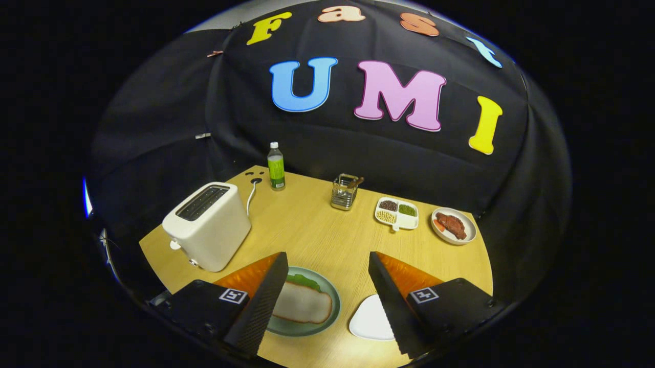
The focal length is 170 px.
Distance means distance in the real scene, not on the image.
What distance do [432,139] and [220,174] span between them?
1.205m

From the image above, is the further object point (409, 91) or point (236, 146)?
point (236, 146)

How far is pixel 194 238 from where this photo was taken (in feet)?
0.710

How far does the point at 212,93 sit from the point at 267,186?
0.821 m

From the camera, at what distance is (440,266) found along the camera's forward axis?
332mm

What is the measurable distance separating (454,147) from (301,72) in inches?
28.61

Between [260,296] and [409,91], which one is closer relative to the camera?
[260,296]

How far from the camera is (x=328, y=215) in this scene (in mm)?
513

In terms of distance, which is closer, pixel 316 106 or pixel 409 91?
pixel 409 91

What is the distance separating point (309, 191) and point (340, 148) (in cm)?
24.3

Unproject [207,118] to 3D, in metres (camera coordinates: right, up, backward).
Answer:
(-0.778, 0.514, -0.731)

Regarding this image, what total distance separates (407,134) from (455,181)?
31.8 centimetres

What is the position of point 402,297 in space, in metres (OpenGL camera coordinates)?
(0.040, -0.070, -0.071)

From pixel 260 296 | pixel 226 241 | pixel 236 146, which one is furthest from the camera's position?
pixel 236 146

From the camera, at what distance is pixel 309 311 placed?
0.222 meters

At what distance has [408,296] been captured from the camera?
0.067 meters

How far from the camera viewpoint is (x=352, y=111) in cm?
58.0

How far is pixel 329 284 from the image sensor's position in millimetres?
279

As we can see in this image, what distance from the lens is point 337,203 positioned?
0.535 meters

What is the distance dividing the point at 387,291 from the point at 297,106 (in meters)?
0.760

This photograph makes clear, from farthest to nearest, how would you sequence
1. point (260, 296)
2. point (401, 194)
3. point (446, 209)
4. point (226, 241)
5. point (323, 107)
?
point (401, 194), point (323, 107), point (446, 209), point (226, 241), point (260, 296)

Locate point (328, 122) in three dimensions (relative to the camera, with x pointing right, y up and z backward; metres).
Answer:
(-0.017, 0.321, -0.636)

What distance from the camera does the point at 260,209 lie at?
1.705 ft
